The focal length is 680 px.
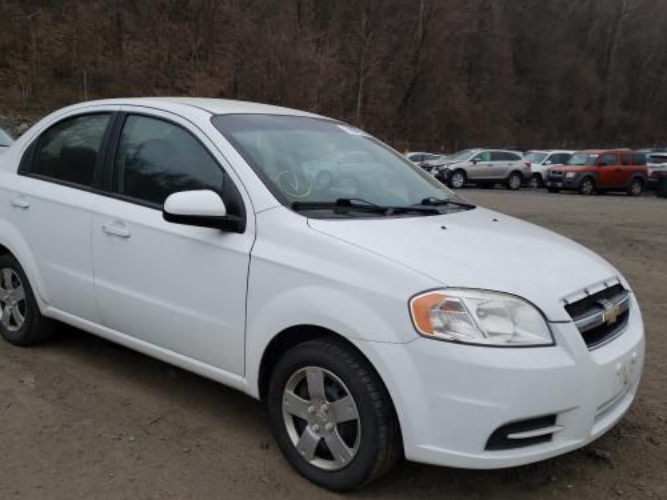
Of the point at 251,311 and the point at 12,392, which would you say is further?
the point at 12,392

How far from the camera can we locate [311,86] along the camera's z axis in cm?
3760

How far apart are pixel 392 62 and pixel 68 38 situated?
23758 mm

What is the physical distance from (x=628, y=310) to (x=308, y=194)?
5.61ft

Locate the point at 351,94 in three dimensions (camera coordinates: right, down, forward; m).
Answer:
(1.19, -10.46, 45.91)

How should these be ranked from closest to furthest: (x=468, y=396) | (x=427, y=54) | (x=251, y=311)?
(x=468, y=396), (x=251, y=311), (x=427, y=54)

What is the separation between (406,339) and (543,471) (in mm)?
1172

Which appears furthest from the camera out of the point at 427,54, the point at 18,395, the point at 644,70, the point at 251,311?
the point at 644,70

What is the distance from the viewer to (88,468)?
3110 mm

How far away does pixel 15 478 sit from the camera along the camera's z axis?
3.01 meters

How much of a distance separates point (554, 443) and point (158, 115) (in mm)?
2674

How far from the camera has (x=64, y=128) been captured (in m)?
4.40

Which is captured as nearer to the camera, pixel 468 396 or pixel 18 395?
pixel 468 396

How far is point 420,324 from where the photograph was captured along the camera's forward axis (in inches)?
106

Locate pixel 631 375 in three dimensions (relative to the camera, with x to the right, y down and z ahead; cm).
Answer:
(140, 59, 320)

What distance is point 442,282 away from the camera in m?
2.73

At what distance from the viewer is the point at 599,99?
244 ft

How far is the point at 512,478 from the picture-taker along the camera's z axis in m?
3.19

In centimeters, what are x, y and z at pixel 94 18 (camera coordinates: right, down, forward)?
(-1325, -1281, 3765)

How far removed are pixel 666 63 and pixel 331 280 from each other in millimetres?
88254

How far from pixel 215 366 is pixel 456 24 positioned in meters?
55.3

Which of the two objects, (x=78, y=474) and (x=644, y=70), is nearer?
(x=78, y=474)

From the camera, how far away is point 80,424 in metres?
3.54
